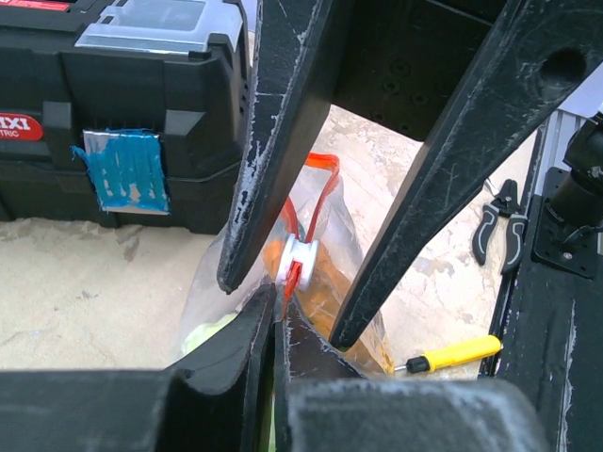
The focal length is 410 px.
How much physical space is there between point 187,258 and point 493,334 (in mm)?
332

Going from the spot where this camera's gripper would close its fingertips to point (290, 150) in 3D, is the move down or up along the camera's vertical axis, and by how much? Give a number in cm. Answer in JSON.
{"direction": "up", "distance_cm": 4.4}

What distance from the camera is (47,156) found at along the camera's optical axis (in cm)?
36.1

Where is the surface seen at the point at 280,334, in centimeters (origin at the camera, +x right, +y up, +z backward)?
(-0.5, -2.6, -9.7)

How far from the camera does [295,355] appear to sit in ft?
0.276

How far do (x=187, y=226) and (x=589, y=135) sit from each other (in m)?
0.456

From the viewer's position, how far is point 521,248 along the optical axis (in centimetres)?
48.6

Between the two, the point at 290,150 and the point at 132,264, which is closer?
the point at 290,150

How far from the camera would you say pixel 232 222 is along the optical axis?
0.104 meters

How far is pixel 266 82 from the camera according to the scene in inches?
3.65

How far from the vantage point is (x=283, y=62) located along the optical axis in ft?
0.298

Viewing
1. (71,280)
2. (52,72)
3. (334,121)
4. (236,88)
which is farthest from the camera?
(334,121)

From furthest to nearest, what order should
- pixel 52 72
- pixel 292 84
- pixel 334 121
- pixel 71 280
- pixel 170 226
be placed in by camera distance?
pixel 334 121, pixel 170 226, pixel 71 280, pixel 52 72, pixel 292 84

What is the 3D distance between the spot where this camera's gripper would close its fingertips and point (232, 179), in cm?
26.4

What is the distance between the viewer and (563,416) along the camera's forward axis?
0.357 m

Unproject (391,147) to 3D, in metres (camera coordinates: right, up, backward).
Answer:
(0.136, 0.119, -0.619)

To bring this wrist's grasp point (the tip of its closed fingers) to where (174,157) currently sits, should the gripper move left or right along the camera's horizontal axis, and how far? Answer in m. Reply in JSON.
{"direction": "left", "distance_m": 0.103}

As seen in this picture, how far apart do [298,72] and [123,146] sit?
299 millimetres

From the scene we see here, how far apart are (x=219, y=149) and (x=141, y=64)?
0.306 feet

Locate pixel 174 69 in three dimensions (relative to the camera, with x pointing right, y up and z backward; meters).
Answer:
(-0.101, 0.124, -0.320)

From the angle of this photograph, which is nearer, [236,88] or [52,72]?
[52,72]

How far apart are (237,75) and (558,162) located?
51.4 cm

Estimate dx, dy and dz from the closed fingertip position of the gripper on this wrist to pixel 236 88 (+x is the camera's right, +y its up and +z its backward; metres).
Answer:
(-0.052, 0.154, -0.233)

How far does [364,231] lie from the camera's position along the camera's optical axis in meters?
0.495

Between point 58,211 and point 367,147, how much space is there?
1.371ft

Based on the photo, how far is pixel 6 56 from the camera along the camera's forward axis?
31.5cm
